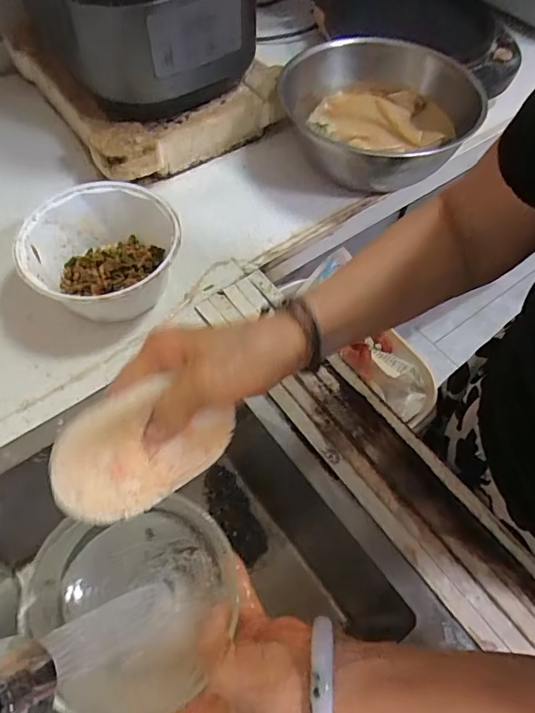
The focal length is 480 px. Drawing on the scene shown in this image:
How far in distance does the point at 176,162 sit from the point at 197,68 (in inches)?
4.61

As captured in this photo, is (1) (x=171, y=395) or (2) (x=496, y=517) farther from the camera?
(2) (x=496, y=517)

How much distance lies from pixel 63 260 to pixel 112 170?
13.6 cm

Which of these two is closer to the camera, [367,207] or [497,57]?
[367,207]

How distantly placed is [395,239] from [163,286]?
1.012 feet

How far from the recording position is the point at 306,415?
1.605 ft

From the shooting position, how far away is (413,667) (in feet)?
0.921

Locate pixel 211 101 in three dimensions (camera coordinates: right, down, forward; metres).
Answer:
(-0.077, -0.352, 0.662)

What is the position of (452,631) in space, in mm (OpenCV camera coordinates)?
(154, 229, 399)

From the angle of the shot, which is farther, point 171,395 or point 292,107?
point 292,107

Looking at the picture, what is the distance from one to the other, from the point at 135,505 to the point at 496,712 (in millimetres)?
231

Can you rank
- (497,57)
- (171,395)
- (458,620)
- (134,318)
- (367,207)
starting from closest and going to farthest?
(171,395)
(458,620)
(134,318)
(367,207)
(497,57)

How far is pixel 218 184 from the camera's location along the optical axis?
0.670 meters

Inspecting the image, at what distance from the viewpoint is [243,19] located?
0.604 m

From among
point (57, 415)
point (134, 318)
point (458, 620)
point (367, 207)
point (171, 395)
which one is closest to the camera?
point (171, 395)

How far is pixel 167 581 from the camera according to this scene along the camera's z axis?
1.234 ft

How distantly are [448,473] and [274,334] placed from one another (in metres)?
0.277

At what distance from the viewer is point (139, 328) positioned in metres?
0.541

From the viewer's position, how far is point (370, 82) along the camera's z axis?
700 mm

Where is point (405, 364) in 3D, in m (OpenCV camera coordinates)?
(0.175, 0.010, 0.605)

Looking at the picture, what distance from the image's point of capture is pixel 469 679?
271 mm

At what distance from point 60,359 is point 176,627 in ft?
0.980

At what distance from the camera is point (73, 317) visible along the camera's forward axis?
0.529 meters
